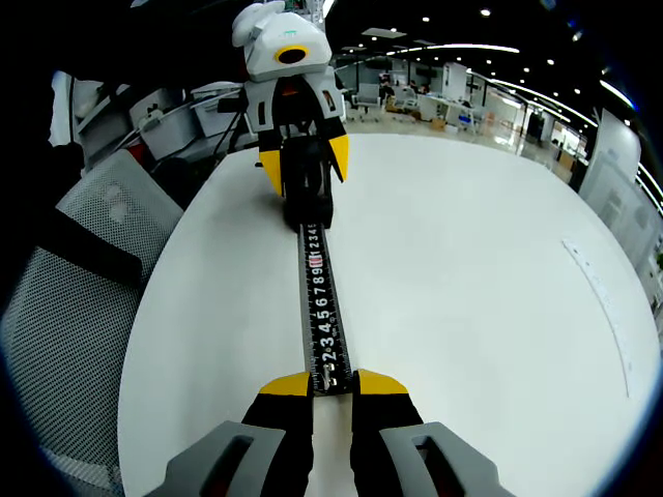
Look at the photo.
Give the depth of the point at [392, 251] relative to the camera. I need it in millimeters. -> 198 mm
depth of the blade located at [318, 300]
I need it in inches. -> 6.1 in
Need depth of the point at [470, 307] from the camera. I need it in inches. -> 6.1 in
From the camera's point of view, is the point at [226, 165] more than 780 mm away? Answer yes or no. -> no
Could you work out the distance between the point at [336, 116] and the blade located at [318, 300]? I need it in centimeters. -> 18.5 cm
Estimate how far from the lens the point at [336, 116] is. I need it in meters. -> 0.191 m
